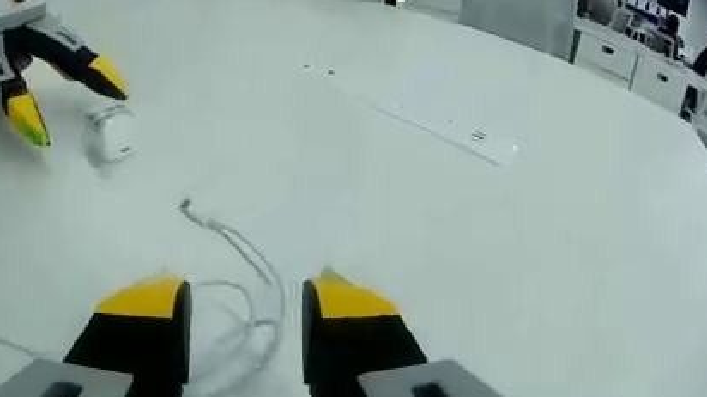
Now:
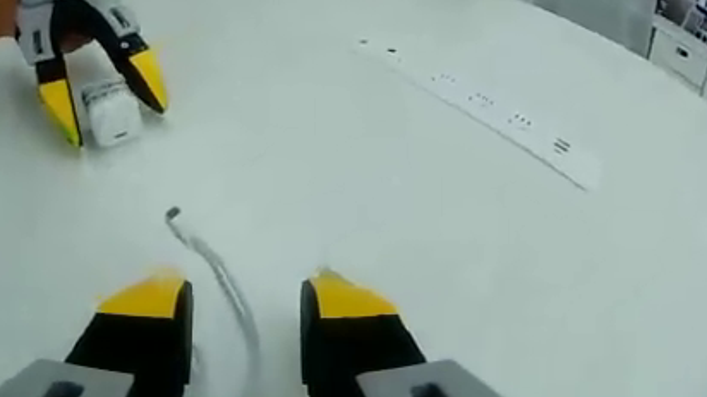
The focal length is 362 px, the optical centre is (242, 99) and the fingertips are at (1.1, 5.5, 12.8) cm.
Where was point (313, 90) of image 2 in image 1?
[269, 107]
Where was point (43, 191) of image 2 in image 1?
[23, 211]
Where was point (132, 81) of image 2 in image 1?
[97, 84]
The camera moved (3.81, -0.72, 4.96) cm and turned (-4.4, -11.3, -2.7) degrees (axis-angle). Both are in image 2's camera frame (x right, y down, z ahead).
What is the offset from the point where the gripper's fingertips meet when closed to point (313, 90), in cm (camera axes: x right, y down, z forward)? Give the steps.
Same point in image 1: (269, 107)
Lens distortion: small
Without the rotation = (269, 107) rotated by (4.4, 11.3, 2.7) degrees = (343, 82)
Disparity in x = 343 - 313 = 30 px
Pixels from centre = 343 - 242 = 101 px
Depth = (focal length * move right - pixels from centre * move ahead) / disparity = (362 * 3.81 - 101 * 4.96) / 30 = (1379.22 - 500.96) / 30 = 878.26 / 30 = 29.3 cm
Right of the camera = (x - centre x) * depth / focal length = (313 - 242) * 29.3 / 362 = 5.7 cm
Down from the camera = (y - centre y) * depth / focal length = (90 - 99) * 29.3 / 362 = -0.7 cm
From the fingertips = (right, down, depth) - fingertips = (5.7, -0.7, 29.3) - (1.1, 5.5, 12.8) = (4.6, -6.2, 16.5) cm
Between the fingers? no
